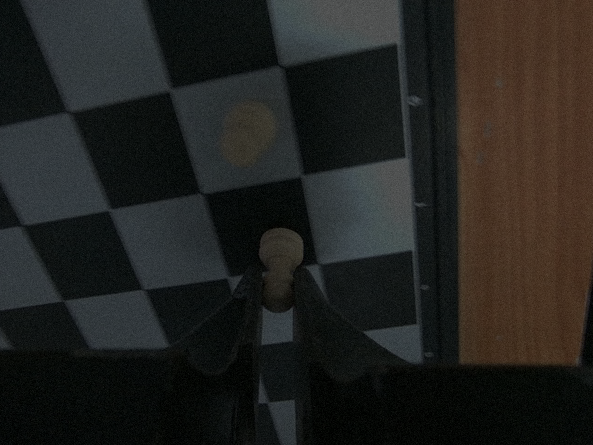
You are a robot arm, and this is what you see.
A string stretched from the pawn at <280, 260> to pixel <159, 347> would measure 78 millimetres.
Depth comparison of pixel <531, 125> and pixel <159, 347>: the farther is pixel <159, 347>.
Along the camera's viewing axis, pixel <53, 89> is 125 millimetres out.
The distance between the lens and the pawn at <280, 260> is 135 millimetres.
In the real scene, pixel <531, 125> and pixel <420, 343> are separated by 95 millimetres, point to point.
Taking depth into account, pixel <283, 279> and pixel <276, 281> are 2 millimetres apart.
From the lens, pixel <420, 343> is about 169 millimetres away.
